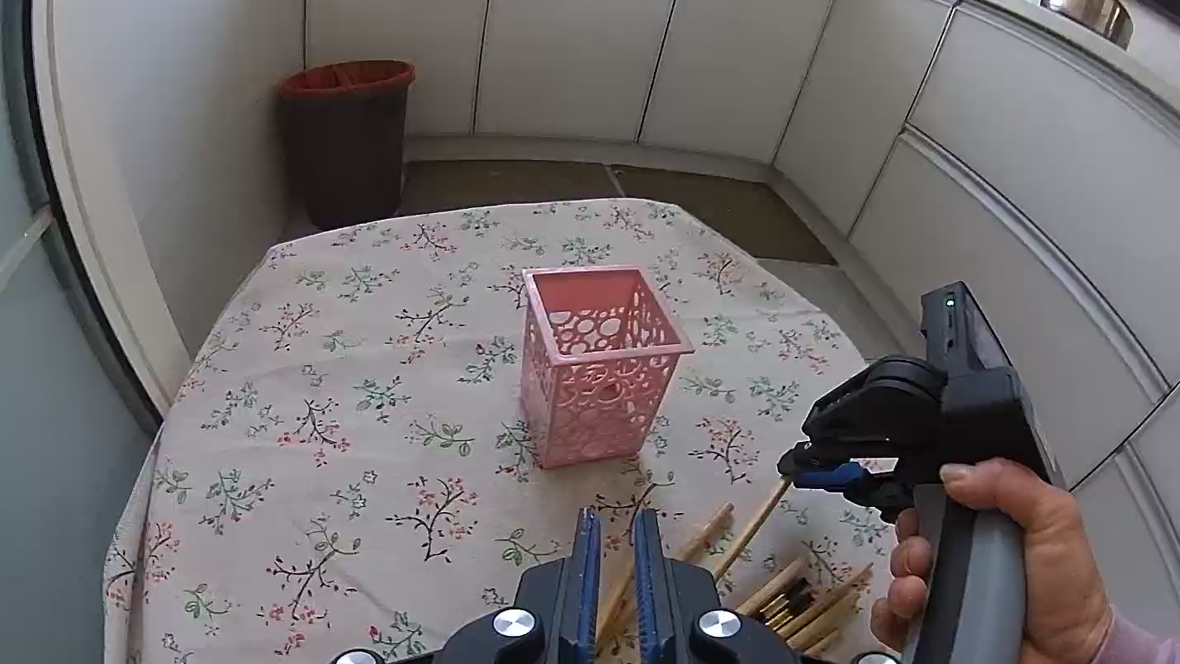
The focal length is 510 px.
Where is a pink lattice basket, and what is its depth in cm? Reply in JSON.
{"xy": [590, 377], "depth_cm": 25.8}
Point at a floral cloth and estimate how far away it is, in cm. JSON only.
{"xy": [338, 485], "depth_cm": 27.6}
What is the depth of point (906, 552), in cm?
17.4
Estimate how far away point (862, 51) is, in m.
0.87
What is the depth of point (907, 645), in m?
0.15
